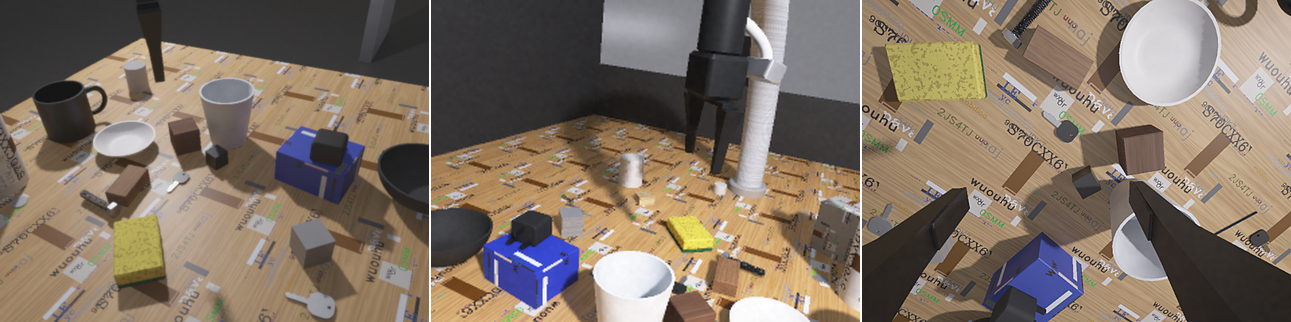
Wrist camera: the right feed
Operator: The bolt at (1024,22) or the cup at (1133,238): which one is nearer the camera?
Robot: The bolt
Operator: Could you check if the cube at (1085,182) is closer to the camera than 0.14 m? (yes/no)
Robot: No
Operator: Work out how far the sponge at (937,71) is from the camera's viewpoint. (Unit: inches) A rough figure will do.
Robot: 10 in
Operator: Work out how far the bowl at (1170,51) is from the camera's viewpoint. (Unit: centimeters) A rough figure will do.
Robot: 28 cm
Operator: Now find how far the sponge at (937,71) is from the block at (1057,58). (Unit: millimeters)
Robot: 120 mm
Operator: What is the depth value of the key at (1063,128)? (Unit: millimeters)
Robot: 298 mm
